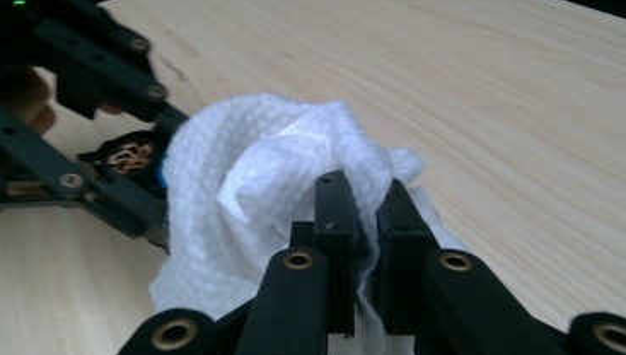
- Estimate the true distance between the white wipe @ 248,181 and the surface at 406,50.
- around 24.9 cm
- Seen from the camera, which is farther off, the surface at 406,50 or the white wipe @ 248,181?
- the surface at 406,50
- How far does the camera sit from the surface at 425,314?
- around 7.2 cm
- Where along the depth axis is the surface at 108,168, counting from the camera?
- around 13.8 cm
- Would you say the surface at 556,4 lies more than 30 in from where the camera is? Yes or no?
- no
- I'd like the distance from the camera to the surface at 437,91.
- around 26.7 cm
